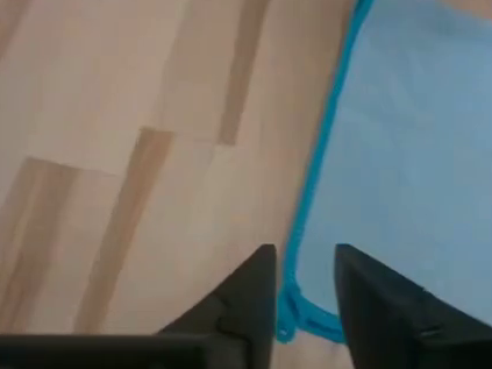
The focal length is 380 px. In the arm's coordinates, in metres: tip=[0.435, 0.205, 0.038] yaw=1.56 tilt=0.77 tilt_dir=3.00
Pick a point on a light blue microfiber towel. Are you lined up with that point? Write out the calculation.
Light blue microfiber towel: pixel (472, 179)
Going straight down, the gripper lands at: (280, 283)
Gap right in the image ≈ 0.097 m
Gap up in the image ≈ 0.053 m
Image right, in the arm's axes = (cos(yaw), sin(yaw)) = (cos(1.56), sin(1.56)) = (0.011, 1.000)
Image up, in the arm's axes = (-sin(yaw), cos(yaw)) = (-1.000, 0.011)
Move = gap right × image right + gap up × image up = 0.097 × (0.011, 1.000) + 0.053 × (-1.000, 0.011) = (-0.052, 0.098) m
New position = tip + move = (0.435, 0.205) + (-0.052, 0.098) = (0.383, 0.303) m
Distance to move = √((-0.052)² + 0.098²) = 0.111 m
Lined up (within 0.02 m)? 0.111 ≥ 0.02, so no
